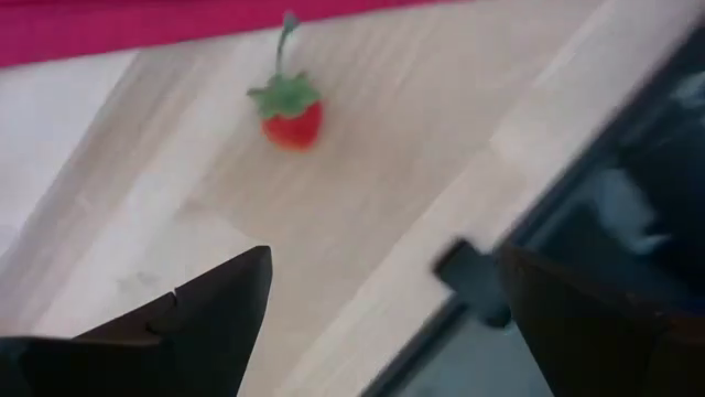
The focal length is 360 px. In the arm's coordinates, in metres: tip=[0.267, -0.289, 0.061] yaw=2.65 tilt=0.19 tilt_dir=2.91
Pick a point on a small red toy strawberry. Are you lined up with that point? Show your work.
Small red toy strawberry: pixel (288, 99)
Going straight down, the gripper lands at: (351, 201)
Gap right in the image ≈ -0.028 m
Gap up in the image ≈ 0.048 m
Image right, in the arm's axes = (cos(yaw), sin(yaw)) = (cos(2.65), sin(2.65)) = (-0.882, 0.472)
Image up, in the arm's axes = (-sin(yaw), cos(yaw)) = (-0.472, -0.882)
Move = gap right * image right + gap up * image up = -0.028 * (-0.882, 0.472) + 0.048 * (-0.472, -0.882) = (0.002, -0.056) m
Goal = tip + move = (0.267, -0.289) + (0.002, -0.056) = (0.269, -0.345) m
Length of the move = sqrt(0.002^2 + (-0.056)^2) = 0.056 m
Lined up (within 0.02 m)? 0.056 >= 0.02, so no
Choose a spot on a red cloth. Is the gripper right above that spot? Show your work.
Red cloth: pixel (55, 29)
Going straight down, the gripper lands at: (351, 201)
Gap right in the image ≈ -0.112 m
Gap up in the image ≈ 0.074 m
Image right, in the arm's axes = (cos(yaw), sin(yaw)) = (cos(2.65), sin(2.65)) = (-0.882, 0.472)
Image up, in the arm's axes = (-sin(yaw), cos(yaw)) = (-0.472, -0.882)
Move = gap right * image right + gap up * image up = -0.112 * (-0.882, 0.472) + 0.074 * (-0.472, -0.882) = (0.064, -0.118) m
Goal = tip + move = (0.267, -0.289) + (0.064, -0.118) = (0.331, -0.407) m
Length of the move = sqrt(0.064^2 + (-0.118)^2) = 0.134 m
Lined up (within 0.02 m)? 0.134 >= 0.02, so no
